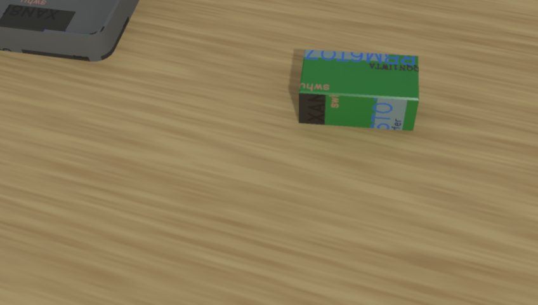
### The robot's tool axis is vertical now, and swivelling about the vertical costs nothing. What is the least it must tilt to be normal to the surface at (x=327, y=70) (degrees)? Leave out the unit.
0

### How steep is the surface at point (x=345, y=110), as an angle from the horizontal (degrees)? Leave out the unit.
90

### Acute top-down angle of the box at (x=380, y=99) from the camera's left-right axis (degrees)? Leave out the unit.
7

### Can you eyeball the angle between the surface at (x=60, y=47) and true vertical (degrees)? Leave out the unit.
0

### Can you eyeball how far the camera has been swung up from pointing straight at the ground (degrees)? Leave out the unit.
38

